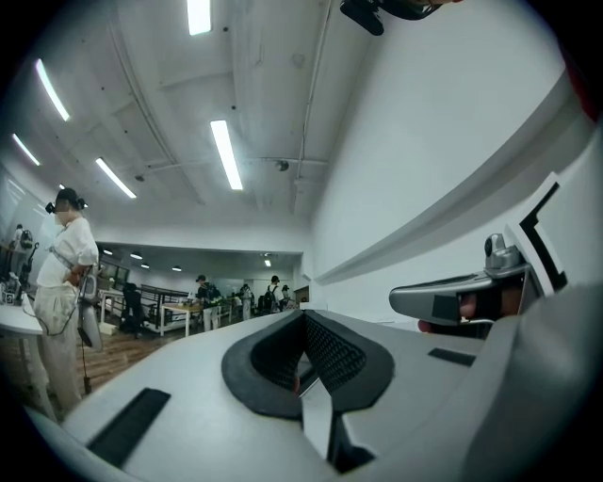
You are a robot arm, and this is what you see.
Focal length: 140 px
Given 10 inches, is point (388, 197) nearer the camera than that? No.
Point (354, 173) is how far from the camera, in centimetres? Roughly 125.5 centimetres.
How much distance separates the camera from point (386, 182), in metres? Roughly 0.820 metres.
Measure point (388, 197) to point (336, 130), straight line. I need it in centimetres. Roughly 140.8 centimetres.
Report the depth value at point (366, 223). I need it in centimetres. Roughly 107.1 centimetres.
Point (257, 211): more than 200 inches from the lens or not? No.
